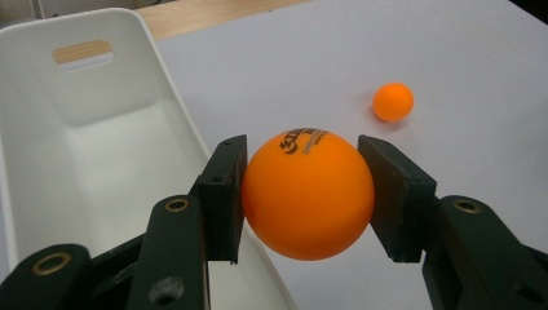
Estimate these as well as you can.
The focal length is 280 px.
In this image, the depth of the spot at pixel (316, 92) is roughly 317 millimeters.
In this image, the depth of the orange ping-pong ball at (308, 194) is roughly 77 millimeters.
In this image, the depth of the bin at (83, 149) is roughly 250 millimeters.
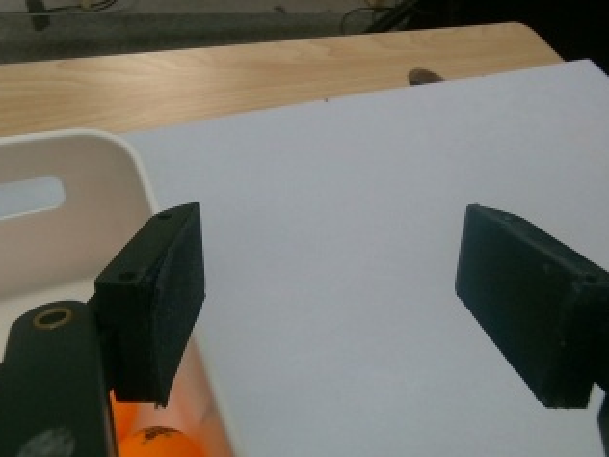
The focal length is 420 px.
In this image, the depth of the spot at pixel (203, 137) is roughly 297 millimeters.
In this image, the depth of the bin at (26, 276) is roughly 199 millimeters.
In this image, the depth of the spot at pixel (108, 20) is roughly 1318 millimeters.
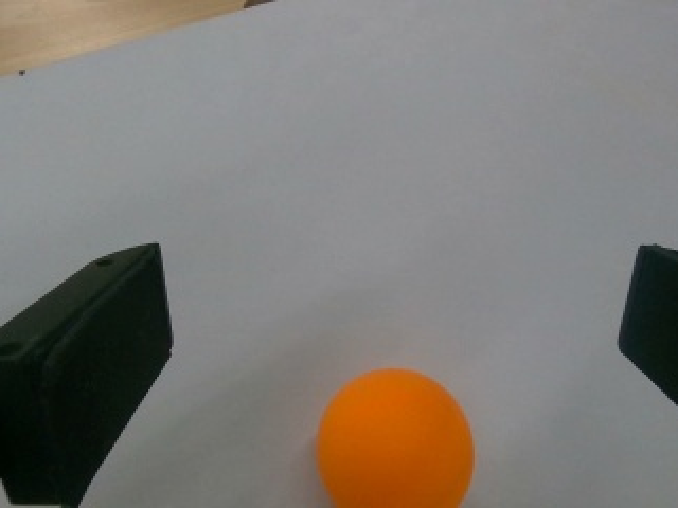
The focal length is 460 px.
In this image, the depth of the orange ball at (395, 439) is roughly 104 millimeters.
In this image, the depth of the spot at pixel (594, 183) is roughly 210 millimeters.
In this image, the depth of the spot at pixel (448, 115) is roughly 222 millimeters.
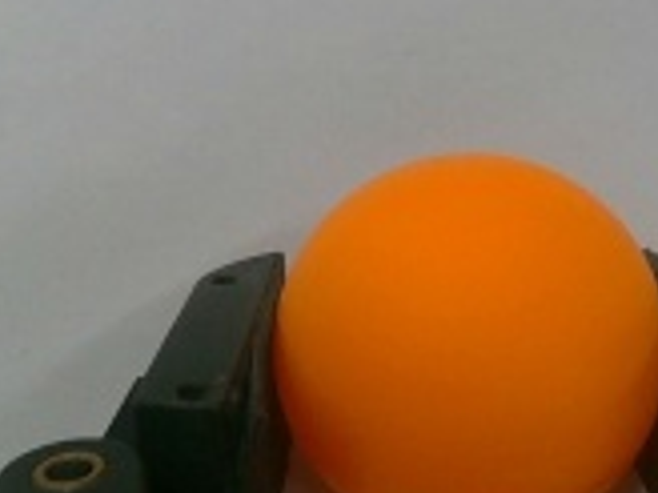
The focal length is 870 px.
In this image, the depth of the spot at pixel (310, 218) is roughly 124 millimeters.
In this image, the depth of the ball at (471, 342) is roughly 69 millimeters.
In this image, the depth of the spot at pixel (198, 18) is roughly 149 millimeters.
